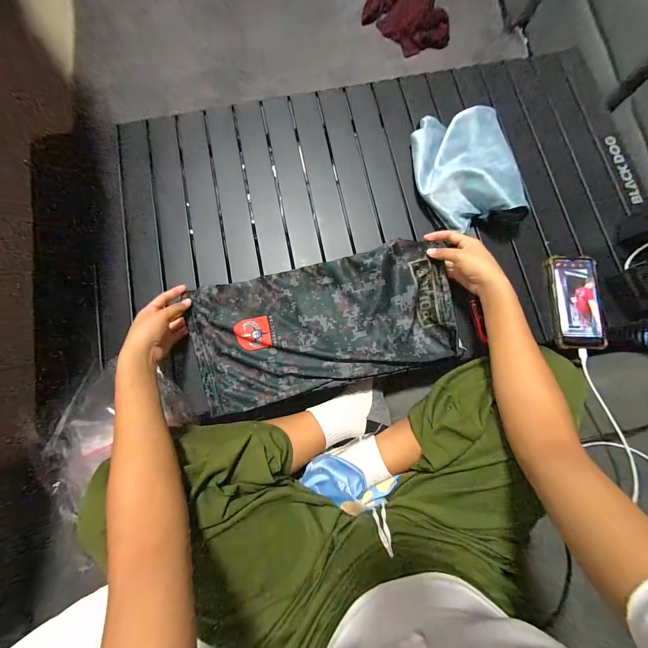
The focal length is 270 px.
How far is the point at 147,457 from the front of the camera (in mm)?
297

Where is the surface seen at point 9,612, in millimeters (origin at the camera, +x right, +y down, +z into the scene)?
(-468, 429, 408)

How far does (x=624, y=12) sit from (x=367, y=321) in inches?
44.06

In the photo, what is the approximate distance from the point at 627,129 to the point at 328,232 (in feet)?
3.123

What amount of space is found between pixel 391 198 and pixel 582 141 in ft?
1.406

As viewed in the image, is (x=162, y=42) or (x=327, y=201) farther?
(x=162, y=42)

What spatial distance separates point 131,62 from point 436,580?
197.1 cm

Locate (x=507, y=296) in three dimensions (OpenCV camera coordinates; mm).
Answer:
(260, -39, 388)

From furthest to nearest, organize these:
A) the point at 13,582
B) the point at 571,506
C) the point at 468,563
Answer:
the point at 13,582 > the point at 468,563 > the point at 571,506

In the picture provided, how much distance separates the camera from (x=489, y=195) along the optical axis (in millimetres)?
463

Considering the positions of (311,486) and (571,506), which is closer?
(571,506)

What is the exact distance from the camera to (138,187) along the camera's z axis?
0.530 meters

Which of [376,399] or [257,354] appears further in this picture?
[376,399]

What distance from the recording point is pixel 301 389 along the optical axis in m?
0.460

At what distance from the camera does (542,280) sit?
0.498 metres

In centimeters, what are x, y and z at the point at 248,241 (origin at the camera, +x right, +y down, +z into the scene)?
(-14.2, -15.4, 51.5)

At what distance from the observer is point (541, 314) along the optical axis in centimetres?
49.0

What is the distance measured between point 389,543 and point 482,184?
1.849 ft

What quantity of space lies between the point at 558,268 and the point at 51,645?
952 mm

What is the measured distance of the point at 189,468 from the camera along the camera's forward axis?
33.7 centimetres

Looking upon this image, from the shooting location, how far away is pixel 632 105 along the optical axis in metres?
0.747

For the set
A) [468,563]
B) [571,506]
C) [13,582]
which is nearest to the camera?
[571,506]

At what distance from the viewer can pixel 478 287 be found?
1.372ft
